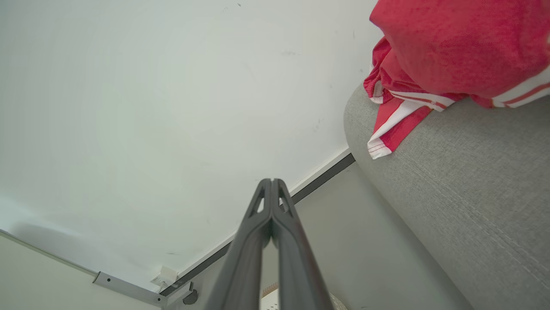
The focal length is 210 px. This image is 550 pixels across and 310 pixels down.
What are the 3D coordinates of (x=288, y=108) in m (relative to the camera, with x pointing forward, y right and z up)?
(0.637, 0.047, 0.193)

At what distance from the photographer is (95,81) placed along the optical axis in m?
0.547

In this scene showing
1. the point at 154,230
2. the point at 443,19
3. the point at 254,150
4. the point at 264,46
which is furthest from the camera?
the point at 154,230

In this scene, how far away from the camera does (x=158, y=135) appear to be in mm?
645

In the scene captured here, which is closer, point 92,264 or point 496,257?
point 496,257

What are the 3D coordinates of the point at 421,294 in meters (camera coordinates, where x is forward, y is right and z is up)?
(0.411, 0.302, -0.248)

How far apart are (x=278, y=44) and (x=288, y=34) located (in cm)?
3.4

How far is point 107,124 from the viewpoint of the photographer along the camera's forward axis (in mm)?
612

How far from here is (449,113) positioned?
0.686 feet

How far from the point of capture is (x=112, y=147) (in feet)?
2.143

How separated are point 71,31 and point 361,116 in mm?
699

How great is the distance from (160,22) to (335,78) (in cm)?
47.2

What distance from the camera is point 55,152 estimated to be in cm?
64.1

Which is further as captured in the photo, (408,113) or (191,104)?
(191,104)

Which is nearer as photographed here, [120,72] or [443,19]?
[443,19]

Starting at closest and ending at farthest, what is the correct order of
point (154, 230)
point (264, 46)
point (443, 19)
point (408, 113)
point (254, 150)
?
point (443, 19) → point (408, 113) → point (264, 46) → point (254, 150) → point (154, 230)

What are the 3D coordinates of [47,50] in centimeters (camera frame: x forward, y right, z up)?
(49.2, -57.2, 30.9)

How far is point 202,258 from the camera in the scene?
0.966 meters

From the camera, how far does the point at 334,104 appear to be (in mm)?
644

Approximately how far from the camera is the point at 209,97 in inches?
23.54

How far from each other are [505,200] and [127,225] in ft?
3.419

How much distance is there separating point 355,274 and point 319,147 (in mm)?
399

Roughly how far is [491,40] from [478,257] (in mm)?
163
